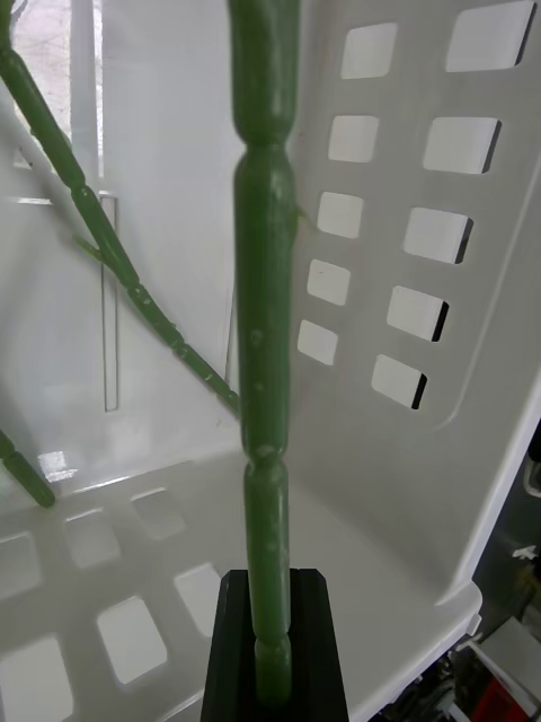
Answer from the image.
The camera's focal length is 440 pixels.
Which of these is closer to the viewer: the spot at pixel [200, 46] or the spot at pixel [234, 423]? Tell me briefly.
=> The spot at pixel [200, 46], by the look of it.
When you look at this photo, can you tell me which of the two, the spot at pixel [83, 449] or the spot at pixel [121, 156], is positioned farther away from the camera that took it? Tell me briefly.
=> The spot at pixel [83, 449], it's more distant.
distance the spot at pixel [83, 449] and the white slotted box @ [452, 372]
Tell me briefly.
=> It's about 12.9 centimeters.
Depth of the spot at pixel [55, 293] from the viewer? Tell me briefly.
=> Approximately 13.5 centimeters.
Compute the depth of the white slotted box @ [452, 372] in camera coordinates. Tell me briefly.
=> Around 13.7 centimeters.
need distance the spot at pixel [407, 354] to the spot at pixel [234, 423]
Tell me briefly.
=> Roughly 8.5 centimeters.
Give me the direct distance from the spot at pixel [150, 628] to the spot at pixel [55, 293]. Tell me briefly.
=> Estimated: 10.4 centimeters.
